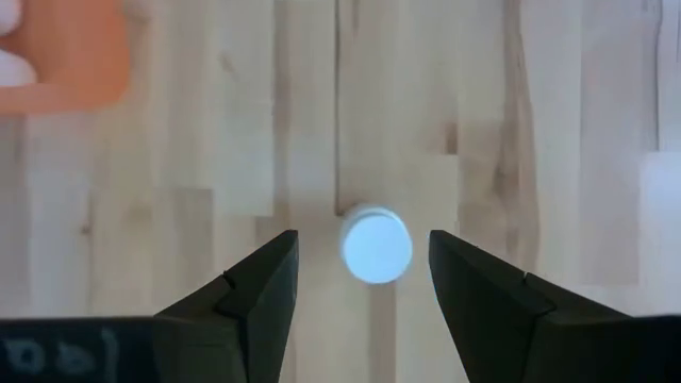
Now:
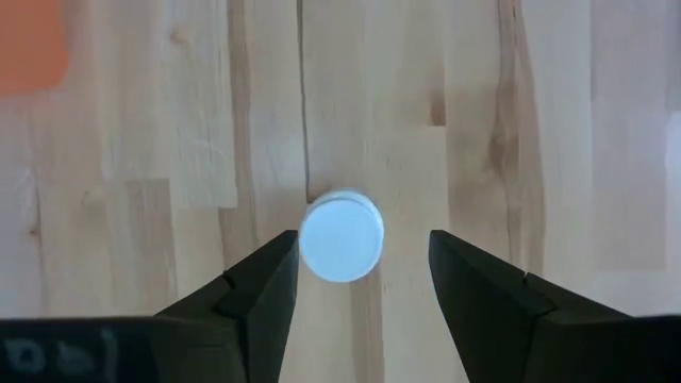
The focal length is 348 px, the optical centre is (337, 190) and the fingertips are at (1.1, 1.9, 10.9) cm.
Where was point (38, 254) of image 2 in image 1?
[88, 252]
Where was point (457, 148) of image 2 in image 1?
[466, 174]
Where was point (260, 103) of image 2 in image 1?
[298, 126]
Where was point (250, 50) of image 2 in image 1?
[292, 80]
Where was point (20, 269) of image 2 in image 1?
[70, 265]
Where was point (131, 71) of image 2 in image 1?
[184, 90]
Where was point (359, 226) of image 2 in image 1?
[393, 240]
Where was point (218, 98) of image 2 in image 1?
[261, 119]
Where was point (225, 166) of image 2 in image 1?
[263, 180]
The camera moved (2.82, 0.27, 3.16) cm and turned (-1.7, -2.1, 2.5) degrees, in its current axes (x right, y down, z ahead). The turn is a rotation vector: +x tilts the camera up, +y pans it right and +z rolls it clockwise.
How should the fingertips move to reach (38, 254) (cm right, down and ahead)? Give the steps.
Same point in image 1: (88, 252)
Lens distortion: small
With the camera's turn undone = (88, 252) rotated by (1.7, 2.1, -2.5) degrees = (111, 250)
Shift in x = 111 - 38 = 73 px
Pixels from centre = 111 - 337 = -226 px
Depth = (focal length * move right - pixels from centre * move ahead) / shift = (348 * 2.82 - (-226) * 3.16) / 73 = (981.36 - (-714.16)) / 73 = 1695.52 / 73 = 23.2 cm
Right of the camera ~ -20.2 cm
Down from the camera ~ 4.4 cm
From the fingertips = (right, down, depth) - fingertips = (-20.2, 4.4, 23.2) - (1.1, 1.9, 10.9) = (-21.3, 2.5, 12.3) cm
Is that point where the fingertips would close? no
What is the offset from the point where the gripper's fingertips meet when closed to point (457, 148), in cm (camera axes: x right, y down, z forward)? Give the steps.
Same point in image 1: (466, 174)
Lens distortion: small
With the camera's turn undone = (466, 174) rotated by (1.7, 2.1, -2.5) degrees = (480, 157)
Shift in x = 480 - 457 = 23 px
Pixels from centre = 480 - 337 = 143 px
Depth = (focal length * move right - pixels from centre * move ahead) / shift = (348 * 2.82 - 143 * 3.16) / 23 = (981.36 - 451.88) / 23 = 529.48 / 23 = 23.0 cm
Right of the camera = (x - centre x) * depth / focal length = (457 - 337) * 23.0 / 348 = 7.9 cm
Down from the camera = (y - centre y) * depth / focal length = (148 - 190) * 23.0 / 348 = -2.8 cm
From the fingertips = (right, down, depth) - fingertips = (7.9, -2.8, 23.0) - (1.1, 1.9, 10.9) = (6.8, -4.7, 12.1) cm
Is that point where the fingertips would close? no
